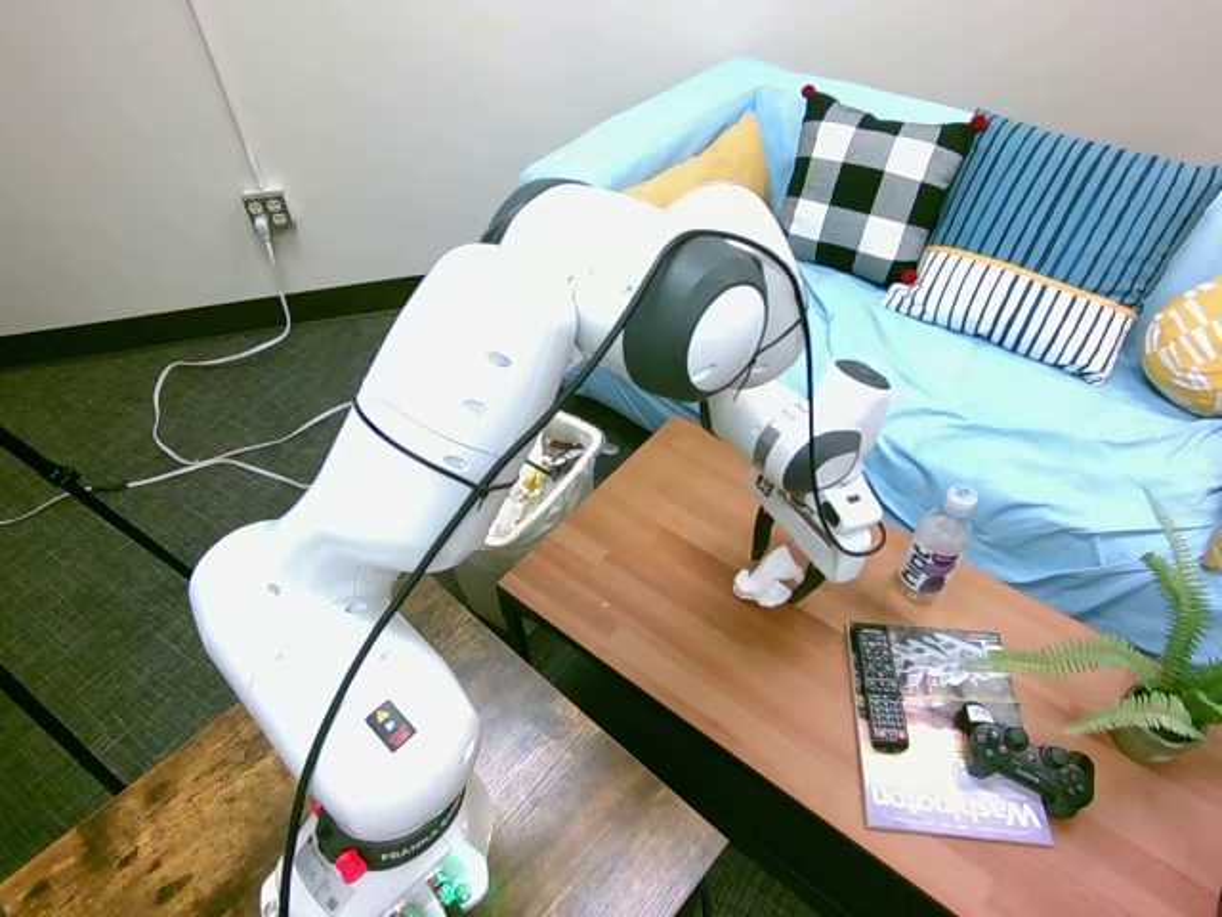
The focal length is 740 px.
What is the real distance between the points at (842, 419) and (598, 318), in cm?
43.2
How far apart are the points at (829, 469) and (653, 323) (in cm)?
43.5
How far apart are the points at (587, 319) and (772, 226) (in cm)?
16.5
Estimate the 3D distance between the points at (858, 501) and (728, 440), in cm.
17.9
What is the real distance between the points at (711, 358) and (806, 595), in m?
0.639
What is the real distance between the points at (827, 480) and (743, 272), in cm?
42.7
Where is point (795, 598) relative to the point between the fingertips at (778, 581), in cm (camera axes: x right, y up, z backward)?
1.3, -1.5, 4.7
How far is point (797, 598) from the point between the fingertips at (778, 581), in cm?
5.4
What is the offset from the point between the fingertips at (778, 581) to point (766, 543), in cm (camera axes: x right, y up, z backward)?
-1.6, 5.3, -0.3
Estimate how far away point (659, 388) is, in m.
0.457
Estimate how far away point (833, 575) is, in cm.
91.1
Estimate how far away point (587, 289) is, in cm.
46.0
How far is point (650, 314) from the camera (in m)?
0.431
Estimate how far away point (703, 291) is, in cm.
42.4
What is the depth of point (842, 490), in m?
0.889
